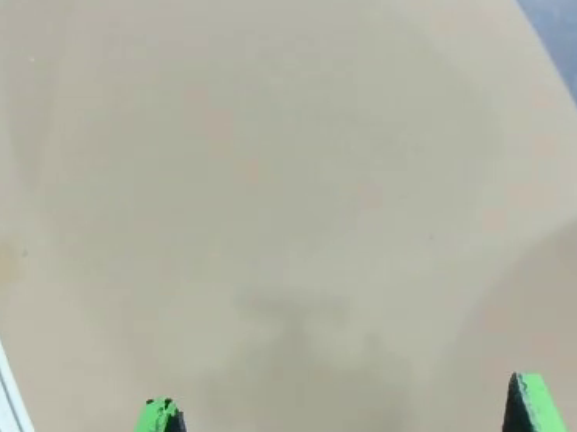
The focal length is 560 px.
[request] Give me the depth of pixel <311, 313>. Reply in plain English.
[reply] Pixel <311, 313> has a depth from the camera of 0.469m.
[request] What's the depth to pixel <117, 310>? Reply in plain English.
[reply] The camera is separated from pixel <117, 310> by 0.464m.
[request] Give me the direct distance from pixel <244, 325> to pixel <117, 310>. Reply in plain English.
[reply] A straight line from pixel <244, 325> to pixel <117, 310> would be 0.111m long.
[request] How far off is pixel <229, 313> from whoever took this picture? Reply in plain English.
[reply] The z-distance from the camera to pixel <229, 313> is 0.466m.
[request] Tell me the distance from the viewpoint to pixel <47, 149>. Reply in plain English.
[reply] The camera's distance to pixel <47, 149> comes out to 0.492m.
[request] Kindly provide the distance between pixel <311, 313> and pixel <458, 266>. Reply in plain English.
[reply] The distance separating pixel <311, 313> and pixel <458, 266> is roughly 0.136m.
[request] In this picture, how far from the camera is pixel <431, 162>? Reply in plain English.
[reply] The camera's distance to pixel <431, 162> comes out to 0.501m.
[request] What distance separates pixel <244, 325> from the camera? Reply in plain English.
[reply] From the look of it, pixel <244, 325> is 0.465m from the camera.
